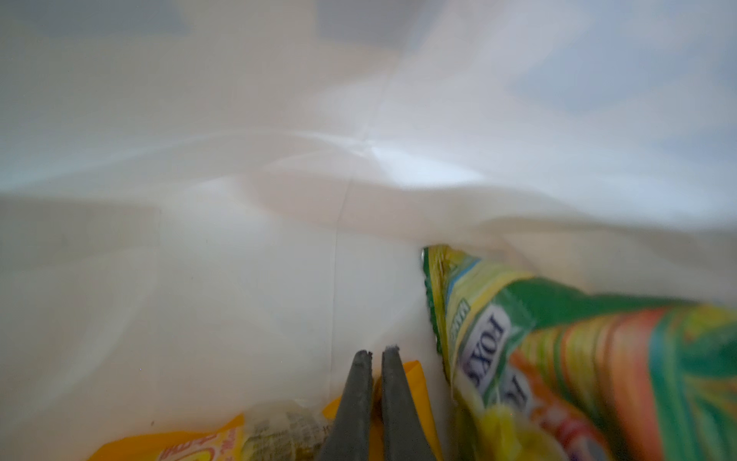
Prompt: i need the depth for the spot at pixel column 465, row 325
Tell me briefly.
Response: Looking through the camera, the spot at pixel column 465, row 325 is about 0.109 metres away.

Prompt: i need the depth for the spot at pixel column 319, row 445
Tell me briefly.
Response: Looking through the camera, the spot at pixel column 319, row 445 is about 0.102 metres away.

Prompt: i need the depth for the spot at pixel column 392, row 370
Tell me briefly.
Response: Looking through the camera, the spot at pixel column 392, row 370 is about 0.080 metres away.

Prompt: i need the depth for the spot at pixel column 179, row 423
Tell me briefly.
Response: Looking through the camera, the spot at pixel column 179, row 423 is about 0.107 metres away.

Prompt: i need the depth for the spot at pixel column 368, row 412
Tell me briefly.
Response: Looking through the camera, the spot at pixel column 368, row 412 is about 0.066 metres away.

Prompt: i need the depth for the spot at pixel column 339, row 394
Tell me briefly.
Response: Looking through the camera, the spot at pixel column 339, row 394 is about 0.114 metres away.

